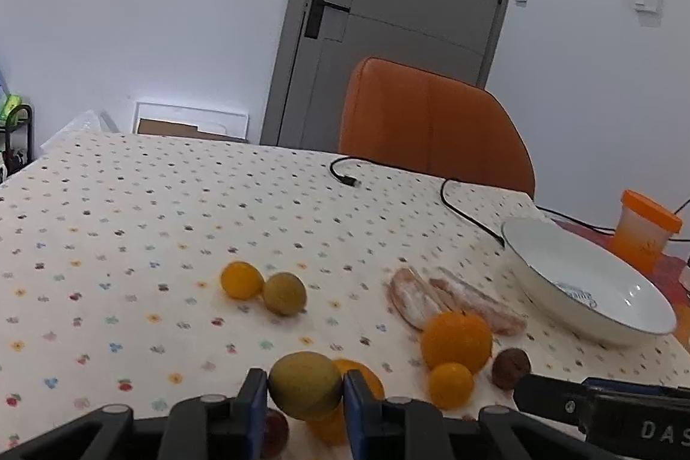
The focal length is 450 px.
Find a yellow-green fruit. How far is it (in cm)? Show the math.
Position in the image: (304, 381)
Edges: (304, 351), (304, 420)
Span in pixels = 420 - 351 = 69 px
Actual span ≈ 2.3 cm
Depth = focal length * actual span / span in pixels = 450 * 2.3 / 69 = 15.0 cm
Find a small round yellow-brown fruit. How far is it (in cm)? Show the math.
Position in the image: (283, 291)
Edges: (263, 294), (306, 294)
Span in pixels = 306 - 263 = 43 px
Actual span ≈ 2.7 cm
Depth = focal length * actual span / span in pixels = 450 * 2.7 / 43 = 28.3 cm
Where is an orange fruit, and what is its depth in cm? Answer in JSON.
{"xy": [457, 338], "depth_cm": 24.8}
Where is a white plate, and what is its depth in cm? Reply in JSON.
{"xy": [571, 278], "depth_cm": 43.0}
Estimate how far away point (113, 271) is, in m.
0.282
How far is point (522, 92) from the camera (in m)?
1.491
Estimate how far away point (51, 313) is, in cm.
23.1
